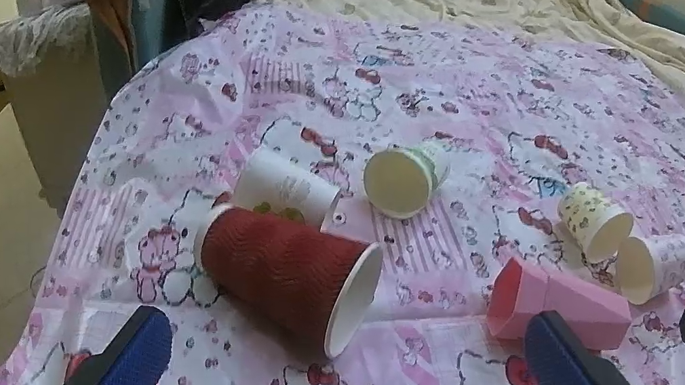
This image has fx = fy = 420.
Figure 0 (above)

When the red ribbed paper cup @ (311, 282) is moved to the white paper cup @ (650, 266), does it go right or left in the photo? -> right
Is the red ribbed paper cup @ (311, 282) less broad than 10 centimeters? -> yes
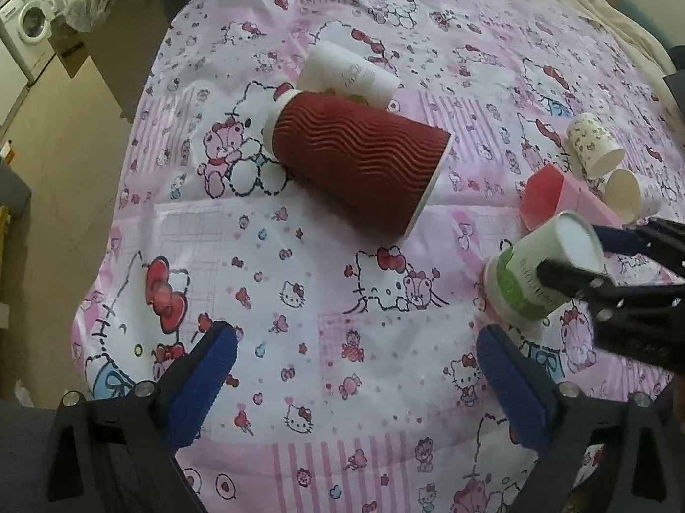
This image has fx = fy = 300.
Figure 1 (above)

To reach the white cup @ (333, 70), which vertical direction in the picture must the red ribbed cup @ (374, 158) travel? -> up
